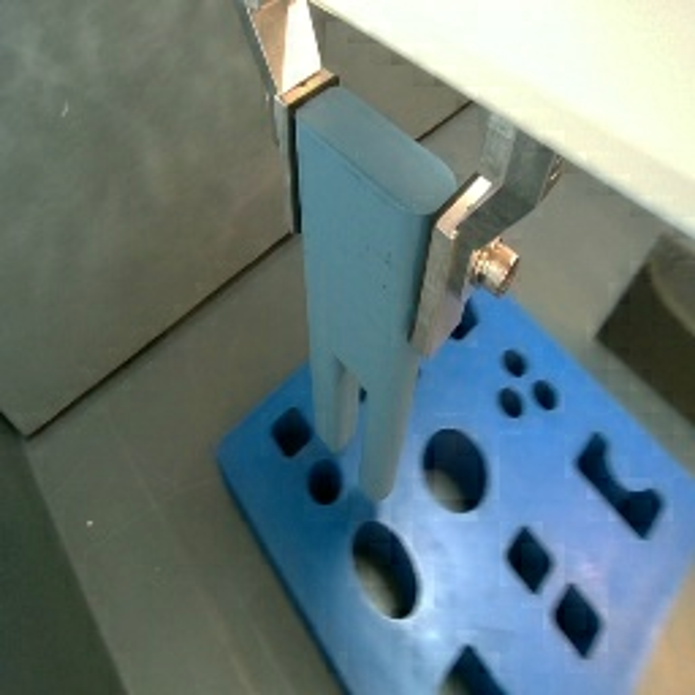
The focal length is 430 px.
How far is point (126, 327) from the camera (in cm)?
33.9
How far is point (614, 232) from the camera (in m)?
0.46
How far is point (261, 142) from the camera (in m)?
0.38
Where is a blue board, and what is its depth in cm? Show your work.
Position in the image: (557, 557)
Endpoints: (305, 621), (640, 430)
Span in pixels = √((640 - 305)² + (621 - 430)²) = 386 px
Real span ≈ 24.4 cm
Distance from the camera = focal length · real span / span in pixels = 430 · 24.4 / 386 = 27.2 cm
